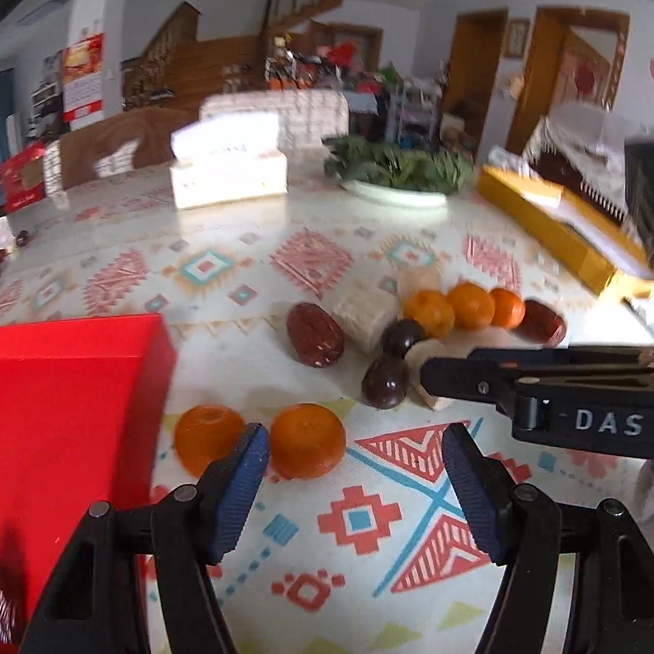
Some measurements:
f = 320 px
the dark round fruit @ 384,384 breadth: 0.022 metres.
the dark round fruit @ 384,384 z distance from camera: 0.159 metres.
